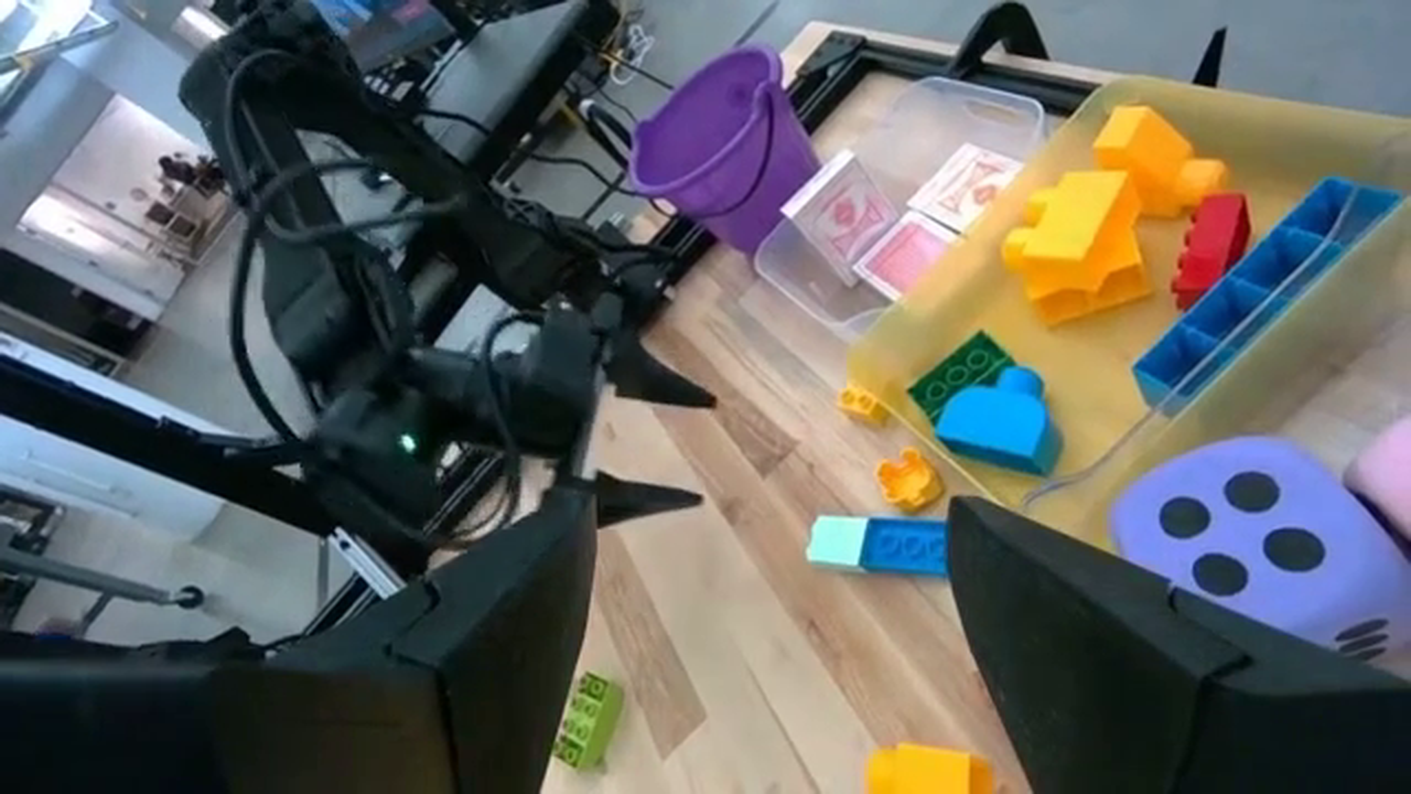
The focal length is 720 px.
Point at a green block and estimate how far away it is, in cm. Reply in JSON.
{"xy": [973, 365], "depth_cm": 45.3}
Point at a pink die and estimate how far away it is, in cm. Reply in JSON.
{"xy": [1379, 473], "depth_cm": 25.9}
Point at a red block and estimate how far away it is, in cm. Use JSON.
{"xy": [1218, 234], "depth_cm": 38.4}
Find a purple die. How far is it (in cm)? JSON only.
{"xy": [1237, 519], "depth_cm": 27.5}
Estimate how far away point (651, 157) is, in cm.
68.0
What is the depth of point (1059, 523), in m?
0.40
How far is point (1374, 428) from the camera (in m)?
0.33
